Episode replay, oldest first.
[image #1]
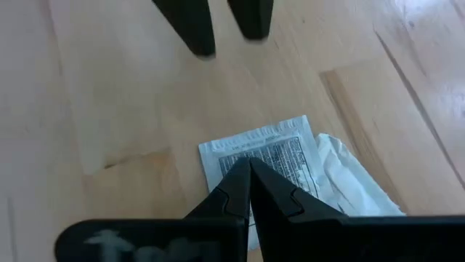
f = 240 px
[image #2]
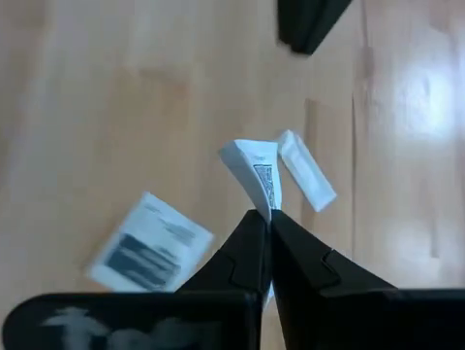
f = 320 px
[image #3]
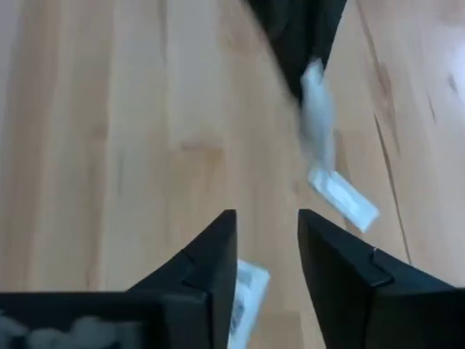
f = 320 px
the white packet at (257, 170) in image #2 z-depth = 0.106 meters
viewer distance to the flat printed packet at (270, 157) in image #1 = 0.117 meters
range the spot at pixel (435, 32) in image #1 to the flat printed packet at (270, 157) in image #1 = 0.124 meters
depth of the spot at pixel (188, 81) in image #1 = 0.126 meters
